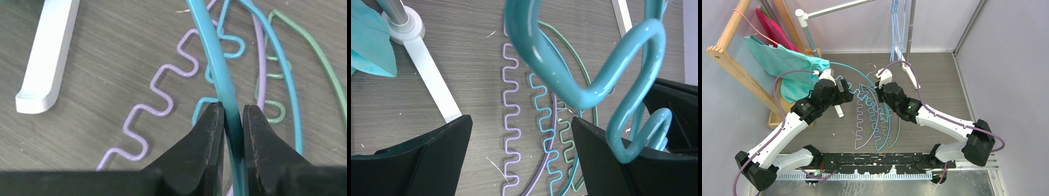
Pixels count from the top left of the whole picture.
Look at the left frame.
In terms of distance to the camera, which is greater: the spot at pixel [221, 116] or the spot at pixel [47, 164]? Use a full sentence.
Comparing the spot at pixel [47, 164] and the spot at pixel [221, 116], the more distant object is the spot at pixel [47, 164].
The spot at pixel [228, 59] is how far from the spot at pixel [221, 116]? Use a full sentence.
The distance of the spot at pixel [221, 116] from the spot at pixel [228, 59] is about 255 mm.
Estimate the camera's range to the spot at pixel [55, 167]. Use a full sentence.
The spot at pixel [55, 167] appears at a camera distance of 382 mm.
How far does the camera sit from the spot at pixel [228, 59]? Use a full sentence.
The z-distance from the camera to the spot at pixel [228, 59] is 378 mm.
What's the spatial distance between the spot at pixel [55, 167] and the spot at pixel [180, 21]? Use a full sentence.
distance from the spot at pixel [55, 167] to the spot at pixel [180, 21] is roughly 194 mm
